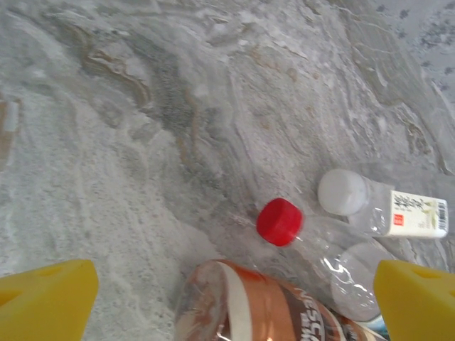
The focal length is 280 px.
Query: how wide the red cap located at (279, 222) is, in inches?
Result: Maybe 1.2 inches.
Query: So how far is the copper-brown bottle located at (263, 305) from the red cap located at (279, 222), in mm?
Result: I'd say 56 millimeters.
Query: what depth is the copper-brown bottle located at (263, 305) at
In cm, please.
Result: I'd say 14.9 centimeters.
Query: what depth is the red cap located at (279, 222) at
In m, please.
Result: Looks like 0.186 meters.
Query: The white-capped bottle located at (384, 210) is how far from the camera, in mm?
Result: Roughly 236 millimeters from the viewpoint.
